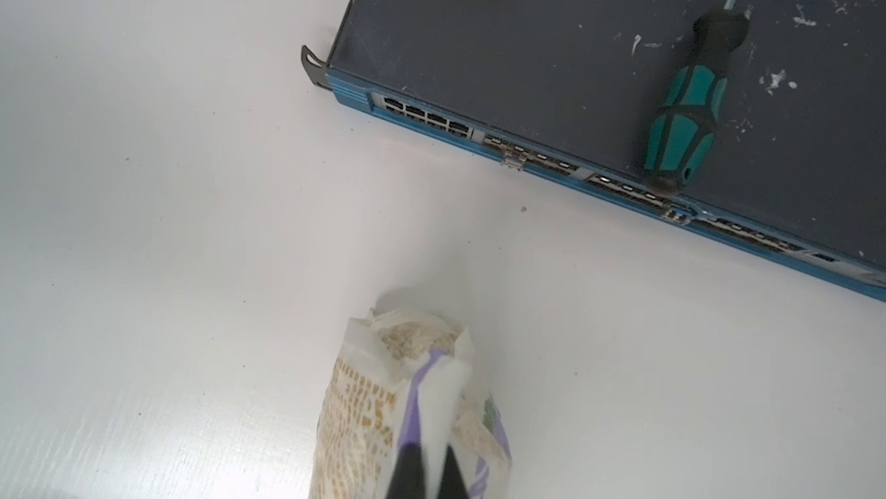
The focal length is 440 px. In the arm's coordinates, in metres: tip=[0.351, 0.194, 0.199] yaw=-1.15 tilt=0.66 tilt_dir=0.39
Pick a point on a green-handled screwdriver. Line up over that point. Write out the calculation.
Green-handled screwdriver: at (680, 134)
Going straight down, the gripper lands at: (419, 362)
Gap right in the picture ≈ 0.129 m
Gap up in the picture ≈ 0.112 m
Picture right, in the arm's axes = (cos(yaw), sin(yaw)) = (cos(-1.15), sin(-1.15)) = (0.408, -0.913)
Picture up, in the arm's axes = (-sin(yaw), cos(yaw)) = (0.913, 0.408)
Move = gap right × picture right + gap up × picture up = 0.129 × (0.408, -0.913) + 0.112 × (0.913, 0.408) = (0.155, -0.072) m
Target = tip + move = (0.351, 0.194) + (0.155, -0.072) = (0.506, 0.122) m
Length of the move = √(0.155² + (-0.072)²) = 0.171 m
Lined up before moving (within 0.02 m)? 0.171 ≥ 0.02, so no
